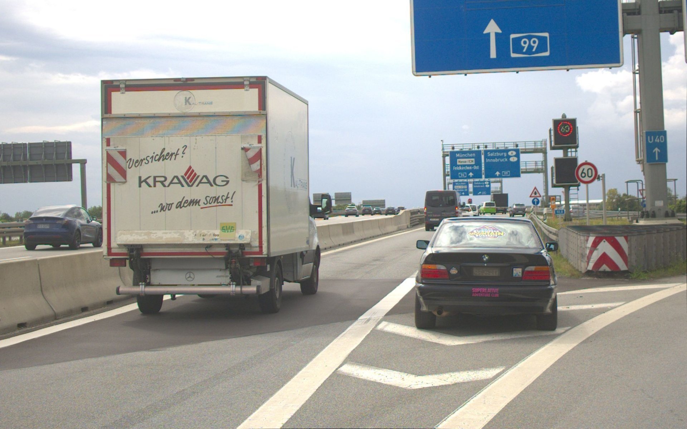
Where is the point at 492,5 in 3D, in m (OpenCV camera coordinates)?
(4.17, -5.61, 33.75)

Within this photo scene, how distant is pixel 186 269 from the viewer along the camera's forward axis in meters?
15.1

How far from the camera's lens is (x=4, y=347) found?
1319 centimetres

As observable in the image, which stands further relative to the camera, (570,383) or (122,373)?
(122,373)

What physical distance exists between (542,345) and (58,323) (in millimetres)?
6466

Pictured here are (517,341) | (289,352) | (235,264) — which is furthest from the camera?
(235,264)

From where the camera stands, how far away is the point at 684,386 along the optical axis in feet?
33.6

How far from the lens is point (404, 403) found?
9.44 meters

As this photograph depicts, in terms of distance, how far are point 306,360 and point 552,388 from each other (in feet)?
8.93

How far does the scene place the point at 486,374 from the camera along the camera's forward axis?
11003mm

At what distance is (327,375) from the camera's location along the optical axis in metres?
10.9

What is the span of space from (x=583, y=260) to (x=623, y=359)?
15.1 m

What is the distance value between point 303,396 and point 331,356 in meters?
2.51

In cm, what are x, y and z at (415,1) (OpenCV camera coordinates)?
(207, -574, 3397)

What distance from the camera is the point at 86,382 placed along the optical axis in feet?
34.8

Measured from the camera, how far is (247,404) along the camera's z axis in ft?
30.3

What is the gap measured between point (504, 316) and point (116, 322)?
5.31 m

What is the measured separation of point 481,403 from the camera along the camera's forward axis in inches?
369

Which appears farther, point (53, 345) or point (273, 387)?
point (53, 345)

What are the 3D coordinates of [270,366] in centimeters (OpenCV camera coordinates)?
(-66, 146, 1150)

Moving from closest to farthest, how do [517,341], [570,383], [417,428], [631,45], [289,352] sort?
[417,428] → [570,383] → [289,352] → [517,341] → [631,45]

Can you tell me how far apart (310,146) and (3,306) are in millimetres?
5448

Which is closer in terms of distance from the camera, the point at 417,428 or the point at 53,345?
the point at 417,428
